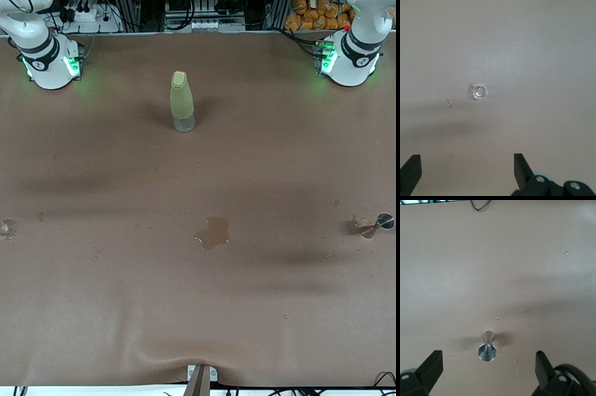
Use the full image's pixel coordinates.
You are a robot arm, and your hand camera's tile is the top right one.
(1) Still short of the small round cup seen at (479, 92) after the jaws advance 0.6 m straight ahead?
Solution: No.
(2) tell me up or down in the wrist image to point at the small round cup seen at (479, 92)
Solution: Up.
(3) Which way is the small round cup seen at (479, 92), left or right of the gripper jaws?
Solution: Right.
